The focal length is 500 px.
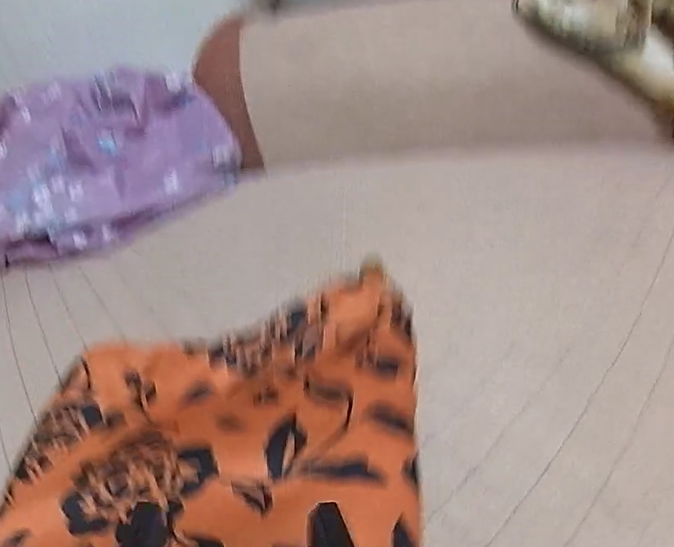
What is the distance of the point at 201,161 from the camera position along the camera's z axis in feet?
1.798

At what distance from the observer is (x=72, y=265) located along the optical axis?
0.491 metres

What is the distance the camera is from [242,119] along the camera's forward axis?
59.0 centimetres

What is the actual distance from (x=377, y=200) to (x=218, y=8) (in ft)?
1.674

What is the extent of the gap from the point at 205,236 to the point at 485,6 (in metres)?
0.459

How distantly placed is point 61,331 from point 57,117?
1.137ft

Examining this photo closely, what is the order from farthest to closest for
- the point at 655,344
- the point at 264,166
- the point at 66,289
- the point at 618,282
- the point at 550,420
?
the point at 264,166 > the point at 66,289 > the point at 618,282 > the point at 655,344 > the point at 550,420

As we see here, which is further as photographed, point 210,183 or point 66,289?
point 210,183

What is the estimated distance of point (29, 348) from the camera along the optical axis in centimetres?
37.8

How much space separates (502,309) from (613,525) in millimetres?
174

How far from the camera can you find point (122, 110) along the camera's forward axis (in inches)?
20.99

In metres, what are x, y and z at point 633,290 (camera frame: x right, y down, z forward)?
(0.238, 0.000, 0.353)

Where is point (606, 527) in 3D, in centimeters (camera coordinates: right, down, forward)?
(14.0, 11.2, 19.9)

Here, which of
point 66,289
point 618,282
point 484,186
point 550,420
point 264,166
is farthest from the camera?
point 264,166

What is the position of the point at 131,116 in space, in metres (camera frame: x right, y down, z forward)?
(-0.225, -0.192, 0.533)

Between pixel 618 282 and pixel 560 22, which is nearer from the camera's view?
pixel 618 282

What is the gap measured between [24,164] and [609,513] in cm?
66.9

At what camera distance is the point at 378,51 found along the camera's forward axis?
1.854 ft

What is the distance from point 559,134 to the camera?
0.572 metres

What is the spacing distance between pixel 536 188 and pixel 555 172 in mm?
61

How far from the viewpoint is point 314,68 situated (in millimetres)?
572

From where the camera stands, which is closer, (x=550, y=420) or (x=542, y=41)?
(x=550, y=420)

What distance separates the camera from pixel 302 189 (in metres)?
0.558
